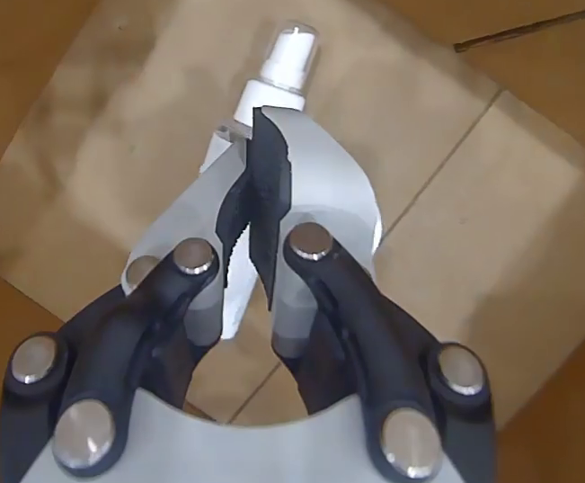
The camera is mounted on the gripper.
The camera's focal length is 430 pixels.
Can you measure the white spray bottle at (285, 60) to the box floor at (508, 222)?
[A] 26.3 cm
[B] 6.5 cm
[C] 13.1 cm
[C] 13.1 cm
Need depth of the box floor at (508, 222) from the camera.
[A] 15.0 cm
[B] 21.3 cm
[B] 21.3 cm
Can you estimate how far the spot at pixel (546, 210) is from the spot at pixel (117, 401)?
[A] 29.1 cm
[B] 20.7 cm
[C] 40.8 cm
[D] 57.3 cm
[B] 20.7 cm
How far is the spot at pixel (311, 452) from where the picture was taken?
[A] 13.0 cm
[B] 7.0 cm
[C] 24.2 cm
[B] 7.0 cm
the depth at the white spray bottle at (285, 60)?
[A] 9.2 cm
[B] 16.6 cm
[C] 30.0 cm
[B] 16.6 cm
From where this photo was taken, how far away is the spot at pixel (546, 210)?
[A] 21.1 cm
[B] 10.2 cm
[A] 21.1 cm
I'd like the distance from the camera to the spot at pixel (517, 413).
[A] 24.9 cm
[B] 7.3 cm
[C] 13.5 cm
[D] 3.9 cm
[A] 24.9 cm
